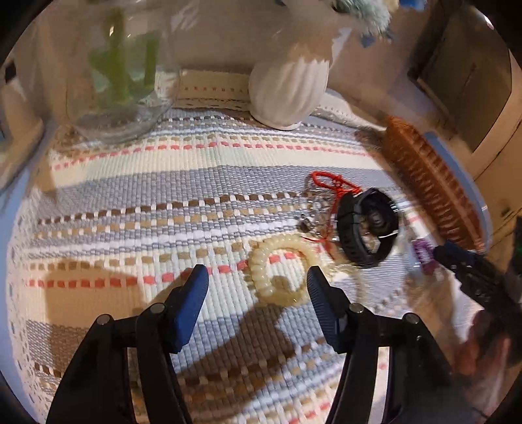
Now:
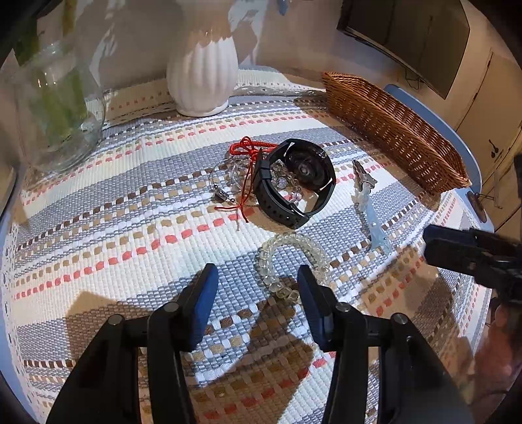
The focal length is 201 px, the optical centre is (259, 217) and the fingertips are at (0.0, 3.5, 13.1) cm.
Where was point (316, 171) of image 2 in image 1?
[385, 221]
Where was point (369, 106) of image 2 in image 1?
[422, 162]
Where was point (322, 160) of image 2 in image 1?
[392, 213]
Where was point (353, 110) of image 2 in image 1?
[405, 159]
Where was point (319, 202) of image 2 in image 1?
[381, 248]
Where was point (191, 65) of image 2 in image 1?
[288, 76]
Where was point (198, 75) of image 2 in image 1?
[292, 89]
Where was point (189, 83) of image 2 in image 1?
[279, 92]
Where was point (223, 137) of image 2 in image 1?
[300, 159]
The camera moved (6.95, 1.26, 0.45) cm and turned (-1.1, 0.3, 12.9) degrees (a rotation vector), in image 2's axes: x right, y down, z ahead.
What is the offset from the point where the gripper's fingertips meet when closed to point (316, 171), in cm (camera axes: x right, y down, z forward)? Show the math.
Match in image 1: (385, 221)
Lens distortion: too large to triangulate
Estimated depth ≈ 16.1 cm
Right of the camera ≈ 4.8 cm
Down from the camera ≈ -3.8 cm
Offset = (right, down, depth) - fingertips = (4.8, -3.8, 16.1) - (0.0, 3.5, 13.1) = (4.8, -7.3, 3.0) cm
Would the fingertips close on that exact spot? no
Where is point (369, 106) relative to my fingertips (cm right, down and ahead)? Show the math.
Match in image 1: (422, 162)
Lens distortion: too large to triangulate
Estimated depth ≈ 21.3 cm
Right of the camera ≈ 15.0 cm
Down from the camera ≈ -15.2 cm
Offset = (right, down, depth) - fingertips = (15.0, -15.2, 21.3) - (0.0, 3.5, 13.1) = (15.0, -18.7, 8.2) cm
Would the fingertips close on that exact spot? no
